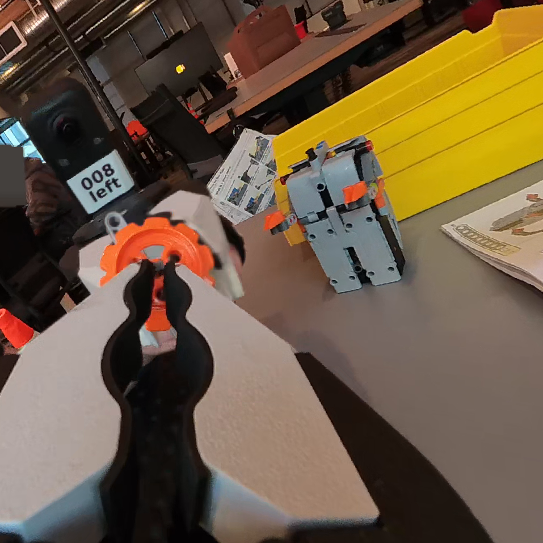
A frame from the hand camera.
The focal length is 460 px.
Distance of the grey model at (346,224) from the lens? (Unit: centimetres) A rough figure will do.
40 cm
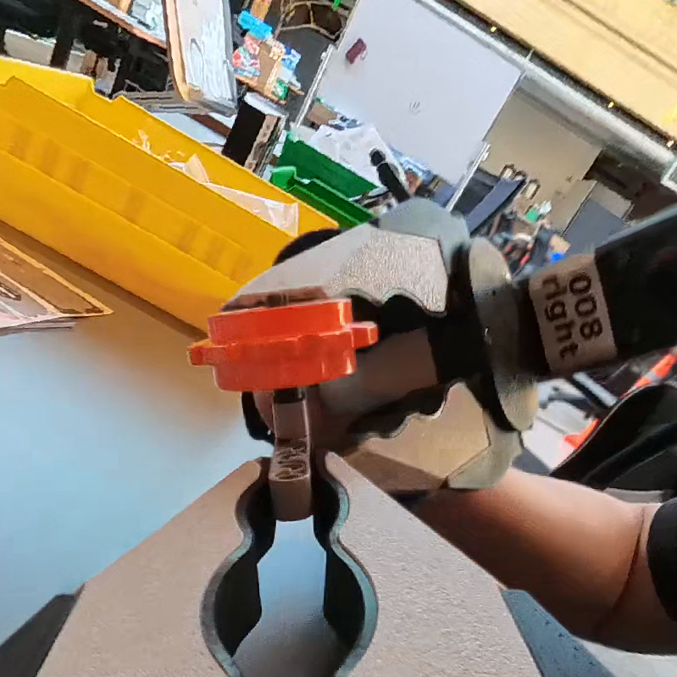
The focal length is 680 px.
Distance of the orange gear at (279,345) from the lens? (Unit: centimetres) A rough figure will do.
13 cm
